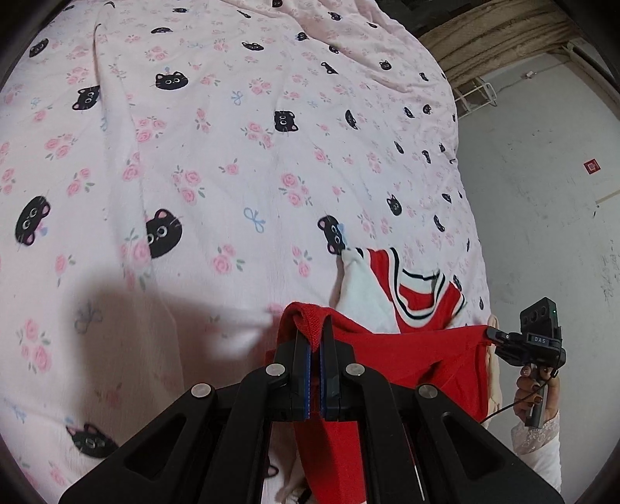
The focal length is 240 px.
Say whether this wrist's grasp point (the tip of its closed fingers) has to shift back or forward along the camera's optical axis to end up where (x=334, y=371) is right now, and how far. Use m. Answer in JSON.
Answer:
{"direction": "back", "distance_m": 0.052}

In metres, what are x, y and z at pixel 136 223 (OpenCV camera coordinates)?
(-0.094, -0.021, 0.102)

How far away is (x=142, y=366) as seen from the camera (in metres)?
0.09

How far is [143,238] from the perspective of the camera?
0.334 ft

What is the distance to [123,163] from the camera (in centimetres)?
10.2

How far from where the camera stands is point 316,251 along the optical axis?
18.1 centimetres

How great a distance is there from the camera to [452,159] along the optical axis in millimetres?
587

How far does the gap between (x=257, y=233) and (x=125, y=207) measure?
88 millimetres

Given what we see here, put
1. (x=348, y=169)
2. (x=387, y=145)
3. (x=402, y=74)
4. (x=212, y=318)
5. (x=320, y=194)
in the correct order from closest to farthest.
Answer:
(x=212, y=318)
(x=320, y=194)
(x=348, y=169)
(x=387, y=145)
(x=402, y=74)

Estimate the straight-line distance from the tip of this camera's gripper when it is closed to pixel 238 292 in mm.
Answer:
46

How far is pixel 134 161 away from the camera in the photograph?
107 mm

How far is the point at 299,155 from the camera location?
19.9 cm

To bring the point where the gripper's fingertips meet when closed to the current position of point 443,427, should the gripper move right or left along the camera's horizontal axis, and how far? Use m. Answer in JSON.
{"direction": "right", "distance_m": 0.037}

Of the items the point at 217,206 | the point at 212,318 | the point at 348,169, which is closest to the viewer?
the point at 212,318

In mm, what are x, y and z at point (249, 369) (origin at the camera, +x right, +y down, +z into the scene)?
(-35, 62, 123)

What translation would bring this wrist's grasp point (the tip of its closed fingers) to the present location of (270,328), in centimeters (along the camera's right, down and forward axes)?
(-2.4, 0.5, 0.7)

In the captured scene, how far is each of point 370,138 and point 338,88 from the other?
94mm

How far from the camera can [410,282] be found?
0.849 feet

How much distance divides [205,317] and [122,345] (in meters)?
0.05

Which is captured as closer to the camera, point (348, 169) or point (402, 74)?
point (348, 169)

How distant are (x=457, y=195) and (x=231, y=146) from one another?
553 mm

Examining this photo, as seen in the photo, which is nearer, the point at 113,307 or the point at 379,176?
the point at 113,307

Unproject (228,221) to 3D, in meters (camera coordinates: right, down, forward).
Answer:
(-0.054, -0.026, 0.146)

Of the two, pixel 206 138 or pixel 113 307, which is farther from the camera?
pixel 206 138

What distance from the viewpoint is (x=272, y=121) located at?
19.3 cm

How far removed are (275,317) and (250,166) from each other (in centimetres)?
11.3

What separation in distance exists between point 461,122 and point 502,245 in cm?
109.4
